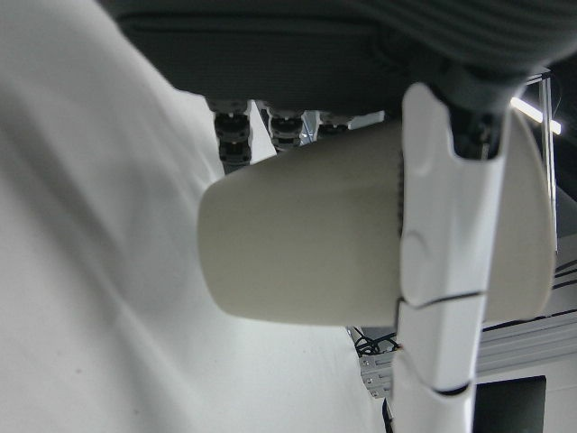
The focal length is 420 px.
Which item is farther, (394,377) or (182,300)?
(182,300)

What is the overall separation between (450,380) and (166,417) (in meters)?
0.132

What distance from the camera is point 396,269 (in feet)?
0.338

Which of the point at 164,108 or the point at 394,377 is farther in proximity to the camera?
the point at 164,108

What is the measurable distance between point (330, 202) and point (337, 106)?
0.024m

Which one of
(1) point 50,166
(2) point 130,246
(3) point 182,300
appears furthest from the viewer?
(3) point 182,300

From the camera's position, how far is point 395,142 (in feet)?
0.344

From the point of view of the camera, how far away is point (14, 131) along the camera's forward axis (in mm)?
138

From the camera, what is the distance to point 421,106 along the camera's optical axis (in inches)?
3.04

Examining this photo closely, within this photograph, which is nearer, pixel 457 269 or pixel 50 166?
pixel 457 269

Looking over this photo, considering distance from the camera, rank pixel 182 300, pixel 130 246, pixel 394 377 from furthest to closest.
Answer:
pixel 182 300 → pixel 130 246 → pixel 394 377

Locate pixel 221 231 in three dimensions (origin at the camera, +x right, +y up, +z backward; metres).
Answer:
(-0.020, -0.005, -0.124)

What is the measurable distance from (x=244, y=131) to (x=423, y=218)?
0.115 meters

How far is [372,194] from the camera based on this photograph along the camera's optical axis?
0.103m

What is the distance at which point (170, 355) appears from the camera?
190 millimetres

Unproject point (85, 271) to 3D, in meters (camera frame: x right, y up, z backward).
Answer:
(-0.075, -0.021, -0.152)

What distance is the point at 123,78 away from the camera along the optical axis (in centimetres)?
21.5

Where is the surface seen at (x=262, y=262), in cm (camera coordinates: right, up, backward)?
(-0.8, -1.4, -11.7)

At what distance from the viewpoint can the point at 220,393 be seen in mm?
222

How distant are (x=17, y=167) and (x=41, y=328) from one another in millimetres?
52

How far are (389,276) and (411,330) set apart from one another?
0.054ft

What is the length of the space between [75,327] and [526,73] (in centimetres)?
14.6

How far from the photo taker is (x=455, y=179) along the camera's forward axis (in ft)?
0.249
